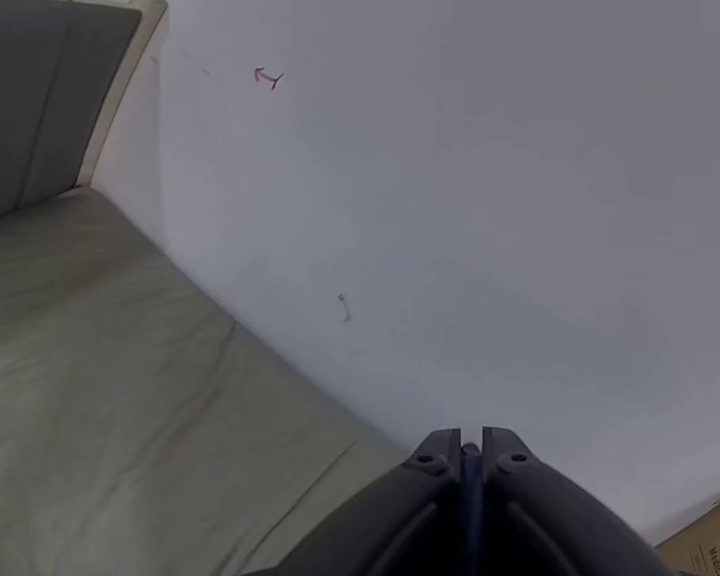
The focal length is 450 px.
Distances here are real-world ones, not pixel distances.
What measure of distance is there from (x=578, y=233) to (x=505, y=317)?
17.7cm

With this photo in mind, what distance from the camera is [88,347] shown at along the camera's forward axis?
0.614 m

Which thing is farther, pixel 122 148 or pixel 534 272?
pixel 122 148

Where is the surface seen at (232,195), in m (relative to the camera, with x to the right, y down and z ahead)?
(-0.219, -0.150, 0.742)

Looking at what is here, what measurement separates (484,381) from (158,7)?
0.862m

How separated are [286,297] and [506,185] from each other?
1.362 feet

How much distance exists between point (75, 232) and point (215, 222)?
27.4 cm

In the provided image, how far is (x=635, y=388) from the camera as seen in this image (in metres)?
0.668

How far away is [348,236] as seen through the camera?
70.7 cm

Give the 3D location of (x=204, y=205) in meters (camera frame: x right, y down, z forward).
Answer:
(-0.278, -0.138, 0.768)

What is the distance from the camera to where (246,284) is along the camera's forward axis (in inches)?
31.71

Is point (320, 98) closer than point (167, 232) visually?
Yes

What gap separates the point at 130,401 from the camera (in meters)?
0.602

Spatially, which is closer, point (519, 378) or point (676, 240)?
point (676, 240)

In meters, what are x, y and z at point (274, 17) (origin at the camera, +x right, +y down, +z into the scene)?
(-0.149, -0.400, 0.603)

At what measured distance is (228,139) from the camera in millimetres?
703

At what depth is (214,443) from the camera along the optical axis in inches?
25.20

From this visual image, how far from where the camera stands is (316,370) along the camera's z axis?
836mm

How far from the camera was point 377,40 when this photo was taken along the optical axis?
57.3 centimetres

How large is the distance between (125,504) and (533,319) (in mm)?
640

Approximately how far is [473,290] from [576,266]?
0.163 m
